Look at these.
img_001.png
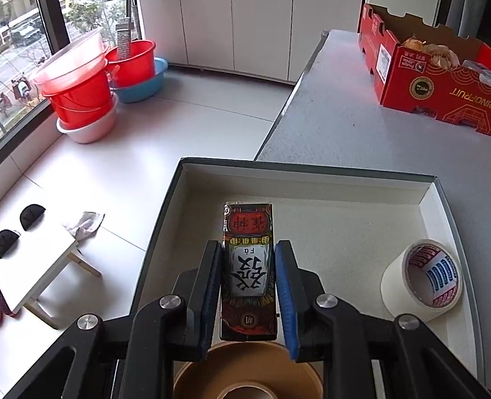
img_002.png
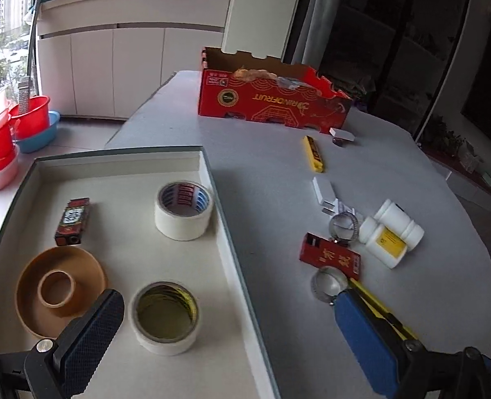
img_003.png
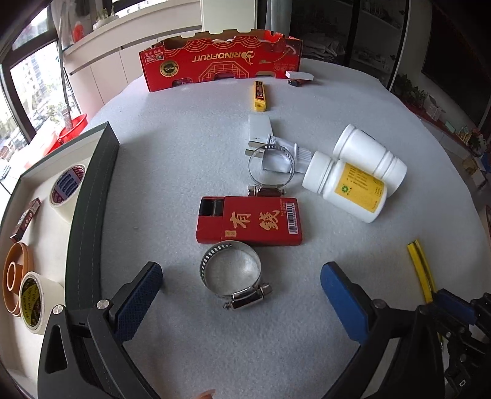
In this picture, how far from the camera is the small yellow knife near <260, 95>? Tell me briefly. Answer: Approximately 8.9 inches.
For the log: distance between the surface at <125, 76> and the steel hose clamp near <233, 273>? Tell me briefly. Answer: About 55.6 inches.
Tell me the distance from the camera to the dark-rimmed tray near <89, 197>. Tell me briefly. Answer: The depth is 4.5 inches.
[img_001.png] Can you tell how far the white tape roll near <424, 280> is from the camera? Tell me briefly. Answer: Approximately 6.5 inches.
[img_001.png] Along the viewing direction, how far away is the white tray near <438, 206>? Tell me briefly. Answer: I'd say 7.0 inches.
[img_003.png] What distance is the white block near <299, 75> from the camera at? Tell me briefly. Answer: The white block near <299, 75> sits about 10.6 inches away.
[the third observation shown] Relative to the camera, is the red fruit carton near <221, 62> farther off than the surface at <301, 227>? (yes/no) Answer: Yes.
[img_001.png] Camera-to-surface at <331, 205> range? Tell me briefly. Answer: Roughly 8.3 inches from the viewpoint.
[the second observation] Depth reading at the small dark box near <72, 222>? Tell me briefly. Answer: That's 7.2 inches.
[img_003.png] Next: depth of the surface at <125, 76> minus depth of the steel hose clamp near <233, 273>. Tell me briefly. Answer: 28.8 inches behind.
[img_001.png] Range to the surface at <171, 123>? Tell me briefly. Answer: Its depth is about 45.7 inches.
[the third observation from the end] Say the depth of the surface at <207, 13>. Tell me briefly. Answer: Around 42.9 inches.
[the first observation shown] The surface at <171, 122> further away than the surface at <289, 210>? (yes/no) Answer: Yes.
